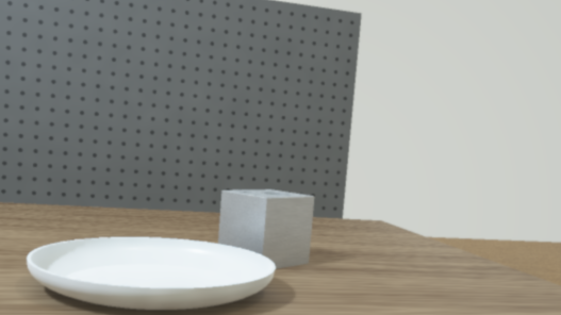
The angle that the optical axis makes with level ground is 2 degrees.
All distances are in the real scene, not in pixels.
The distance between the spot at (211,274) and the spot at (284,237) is 8 cm.
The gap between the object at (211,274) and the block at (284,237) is 2 cm.
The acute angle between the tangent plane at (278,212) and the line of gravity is 0 degrees.
